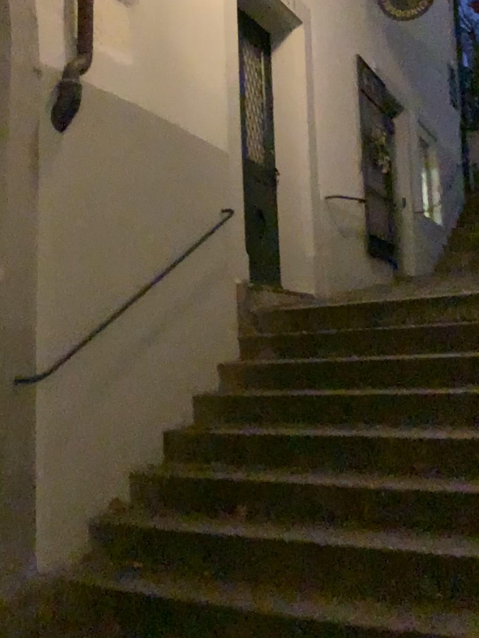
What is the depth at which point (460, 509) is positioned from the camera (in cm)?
305

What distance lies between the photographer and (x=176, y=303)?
426 cm

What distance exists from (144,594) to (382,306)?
2.46 metres

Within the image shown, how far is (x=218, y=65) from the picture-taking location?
487 cm

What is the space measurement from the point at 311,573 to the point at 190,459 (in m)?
1.11

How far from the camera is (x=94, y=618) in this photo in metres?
3.07

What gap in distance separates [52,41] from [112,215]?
2.91ft

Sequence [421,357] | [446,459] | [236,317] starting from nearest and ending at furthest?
1. [446,459]
2. [421,357]
3. [236,317]

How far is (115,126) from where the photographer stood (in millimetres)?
3833

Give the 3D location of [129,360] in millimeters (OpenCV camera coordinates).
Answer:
(-554, 209, 3845)

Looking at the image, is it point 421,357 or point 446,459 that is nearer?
point 446,459

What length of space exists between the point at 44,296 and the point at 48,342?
0.21 m

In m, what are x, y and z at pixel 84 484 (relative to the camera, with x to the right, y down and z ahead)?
(-0.71, 0.75, 3.50)

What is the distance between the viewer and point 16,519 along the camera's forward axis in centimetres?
315

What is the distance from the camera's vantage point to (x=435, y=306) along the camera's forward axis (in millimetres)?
4619

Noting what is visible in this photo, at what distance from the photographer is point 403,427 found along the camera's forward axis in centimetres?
371

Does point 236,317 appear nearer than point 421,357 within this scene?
No

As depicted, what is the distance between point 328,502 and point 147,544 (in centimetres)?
83

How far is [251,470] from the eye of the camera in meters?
3.63

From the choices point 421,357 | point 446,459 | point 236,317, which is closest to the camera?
point 446,459

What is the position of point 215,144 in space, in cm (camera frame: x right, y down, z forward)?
(-16, -113, 481)

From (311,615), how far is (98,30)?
287 centimetres
